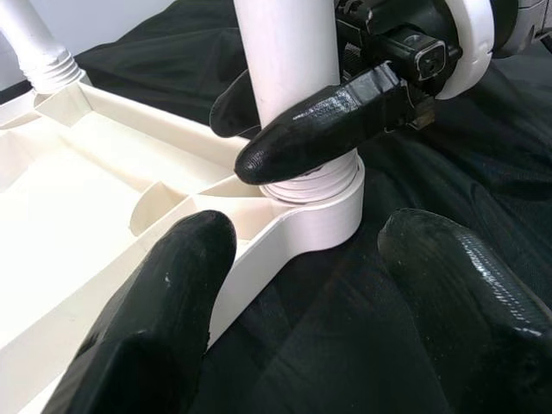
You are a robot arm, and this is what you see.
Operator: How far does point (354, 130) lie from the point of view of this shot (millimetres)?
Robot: Somewhere near 123 mm.
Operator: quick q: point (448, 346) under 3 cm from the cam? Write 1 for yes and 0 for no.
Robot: 0
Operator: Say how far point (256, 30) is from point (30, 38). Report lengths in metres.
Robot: About 0.304 m apart.
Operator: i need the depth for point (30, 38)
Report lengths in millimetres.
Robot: 313 mm.
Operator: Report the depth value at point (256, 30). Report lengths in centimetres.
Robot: 12.3 cm or so.
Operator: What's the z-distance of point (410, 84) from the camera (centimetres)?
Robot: Looks like 12.3 cm.
